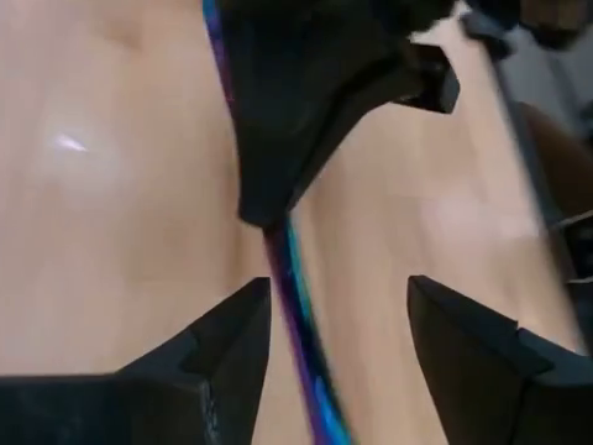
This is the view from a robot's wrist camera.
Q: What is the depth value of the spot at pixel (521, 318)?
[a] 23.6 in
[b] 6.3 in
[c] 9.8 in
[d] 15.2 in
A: [c]
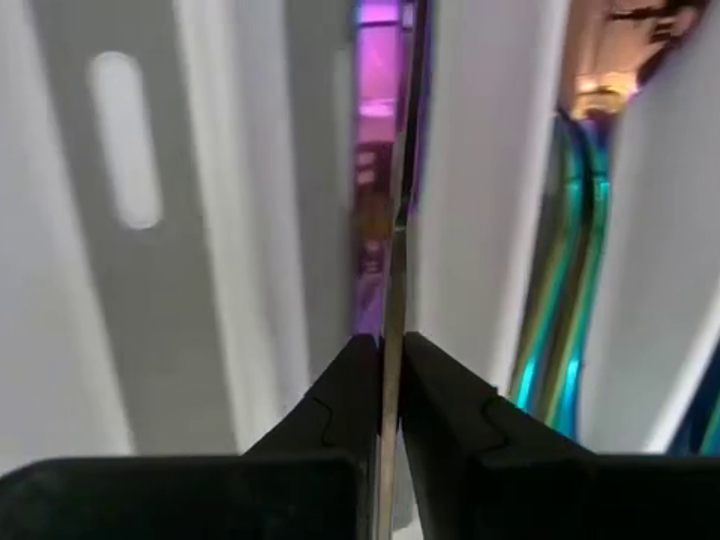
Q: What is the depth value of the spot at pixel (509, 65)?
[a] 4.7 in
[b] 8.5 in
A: [a]
